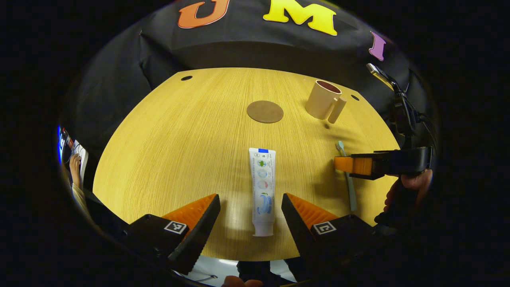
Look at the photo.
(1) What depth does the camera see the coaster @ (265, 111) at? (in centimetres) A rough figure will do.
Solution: 30 centimetres, roughly.
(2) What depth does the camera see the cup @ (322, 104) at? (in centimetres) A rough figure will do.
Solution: 26 centimetres, roughly.
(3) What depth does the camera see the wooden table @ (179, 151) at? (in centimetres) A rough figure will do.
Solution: 22 centimetres, roughly.
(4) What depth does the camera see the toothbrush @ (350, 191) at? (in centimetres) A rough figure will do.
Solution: 19 centimetres, roughly.
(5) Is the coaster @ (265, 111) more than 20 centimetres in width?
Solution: no
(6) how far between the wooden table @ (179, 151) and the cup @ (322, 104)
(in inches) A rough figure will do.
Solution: 13 inches
